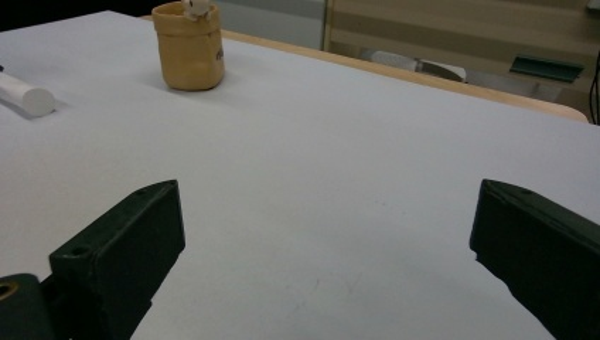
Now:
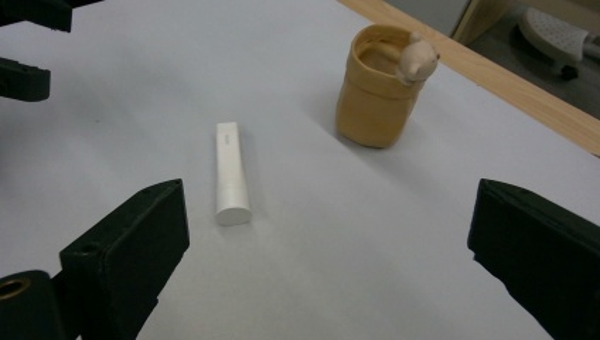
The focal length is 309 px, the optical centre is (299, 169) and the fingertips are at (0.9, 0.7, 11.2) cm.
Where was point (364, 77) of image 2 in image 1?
[162, 23]
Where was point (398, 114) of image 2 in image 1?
[202, 50]
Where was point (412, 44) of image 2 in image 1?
out of view
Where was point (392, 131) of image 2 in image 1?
[206, 69]
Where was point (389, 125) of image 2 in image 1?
[202, 64]
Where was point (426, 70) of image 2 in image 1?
[200, 1]
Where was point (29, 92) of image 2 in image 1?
out of view
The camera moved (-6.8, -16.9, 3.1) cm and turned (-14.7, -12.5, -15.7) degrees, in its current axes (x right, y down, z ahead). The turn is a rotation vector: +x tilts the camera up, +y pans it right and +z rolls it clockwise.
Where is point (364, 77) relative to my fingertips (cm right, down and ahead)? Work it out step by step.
In image 1: (162, 23)
Lens distortion: small
With the camera's turn undone = (162, 23) rotated by (14.7, 12.5, 15.7) degrees = (279, -104)
Disparity in y = -104 - 77 = -181 px
Pixels from centre = -104 - 169 = -273 px
Depth = (focal length · move down - pixels from centre · move ahead) / disparity = (309 · (-16.9) - (-273) · 3.1) / (-181) = (-5222.1 - (-846.3)) / (-181) = -4375.8 / (-181) = 24.2 cm
Right of the camera = (x - centre x) · depth / focal length = (364 - 299) · 24.2 / 309 = 5.1 cm
Down from the camera = (y - centre y) · depth / focal length = (77 - 169) · 24.2 / 309 = -7.2 cm
From the fingertips = (right, down, depth) - fingertips = (5.1, -7.2, 24.2) - (0.9, 0.7, 11.2) = (4.2, -7.9, 13.0) cm
Would the fingertips close on that exact spot? no
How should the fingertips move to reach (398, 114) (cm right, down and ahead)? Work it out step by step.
In image 1: (202, 50)
Lens distortion: small
With the camera's turn undone = (202, 50) rotated by (14.7, 12.5, 15.7) degrees = (314, -63)
Disparity in y = -63 - 114 = -177 px
Pixels from centre = -63 - 169 = -232 px
Depth = (focal length · move down - pixels from centre · move ahead) / disparity = (309 · (-16.9) - (-232) · 3.1) / (-177) = (-5222.1 - (-719.2)) / (-177) = -4502.9 / (-177) = 25.4 cm
Right of the camera = (x - centre x) · depth / focal length = (398 - 299) · 25.4 / 309 = 8.1 cm
Down from the camera = (y - centre y) · depth / focal length = (114 - 169) · 25.4 / 309 = -4.5 cm
From the fingertips = (right, down, depth) - fingertips = (8.1, -4.5, 25.4) - (0.9, 0.7, 11.2) = (7.2, -5.2, 14.2) cm
Would the fingertips close on that exact spot? no
